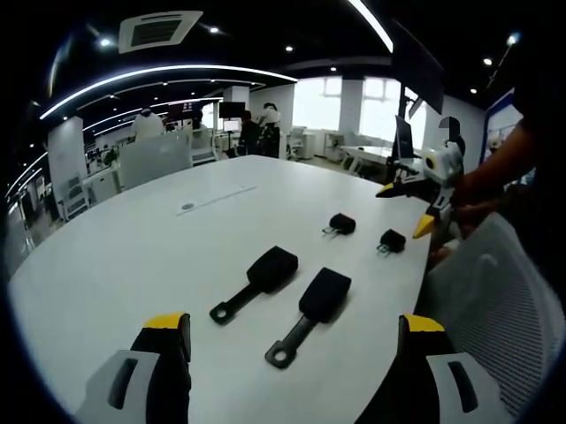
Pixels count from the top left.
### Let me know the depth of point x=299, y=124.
~4.693 m

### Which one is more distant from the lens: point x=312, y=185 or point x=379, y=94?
Point x=379, y=94

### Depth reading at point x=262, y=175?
~0.756 m

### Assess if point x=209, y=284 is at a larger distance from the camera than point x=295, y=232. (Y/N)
N

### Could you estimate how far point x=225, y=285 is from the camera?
~0.267 m

